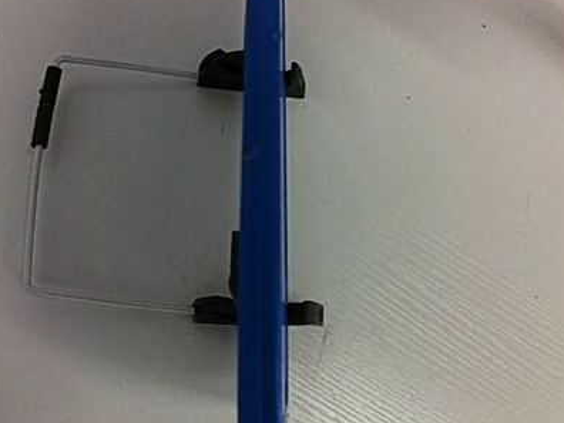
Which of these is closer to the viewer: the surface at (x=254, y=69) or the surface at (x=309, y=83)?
The surface at (x=254, y=69).
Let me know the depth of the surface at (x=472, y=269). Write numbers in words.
Thirty-two centimetres.
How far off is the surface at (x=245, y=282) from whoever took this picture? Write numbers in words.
Six centimetres.
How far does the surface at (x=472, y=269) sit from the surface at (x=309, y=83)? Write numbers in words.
Eighteen centimetres.
